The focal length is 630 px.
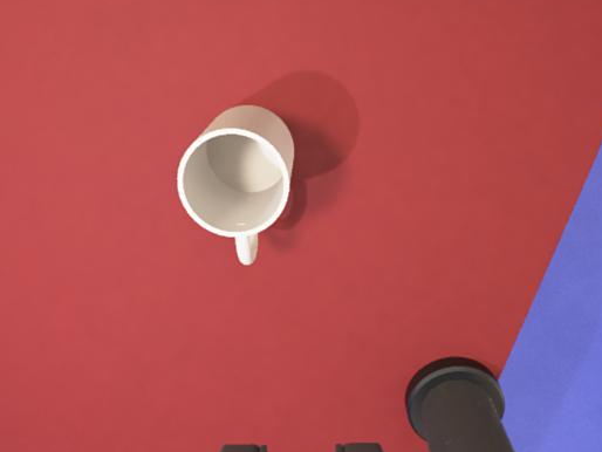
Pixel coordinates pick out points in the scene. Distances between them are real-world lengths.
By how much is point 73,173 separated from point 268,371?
249 mm

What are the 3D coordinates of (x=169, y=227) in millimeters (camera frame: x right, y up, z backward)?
(-114, -2, -541)

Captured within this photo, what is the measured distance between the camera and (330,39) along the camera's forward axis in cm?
48.8

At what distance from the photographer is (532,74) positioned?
0.493 m

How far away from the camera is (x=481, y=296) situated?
55.6 centimetres

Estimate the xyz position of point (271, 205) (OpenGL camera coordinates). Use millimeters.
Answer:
(-22, 15, -461)

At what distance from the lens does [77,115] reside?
512 mm

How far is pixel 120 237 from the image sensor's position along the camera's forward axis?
545 millimetres

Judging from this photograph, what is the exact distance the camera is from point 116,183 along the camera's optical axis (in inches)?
20.85

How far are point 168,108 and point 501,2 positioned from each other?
269 mm

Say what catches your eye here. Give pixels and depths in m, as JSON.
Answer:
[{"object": "mug", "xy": [238, 175], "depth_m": 0.520}]

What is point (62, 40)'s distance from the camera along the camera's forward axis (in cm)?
49.3

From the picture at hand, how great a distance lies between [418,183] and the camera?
52.3 centimetres

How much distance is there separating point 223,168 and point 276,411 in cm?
24.5

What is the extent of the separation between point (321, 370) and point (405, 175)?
20.0 centimetres
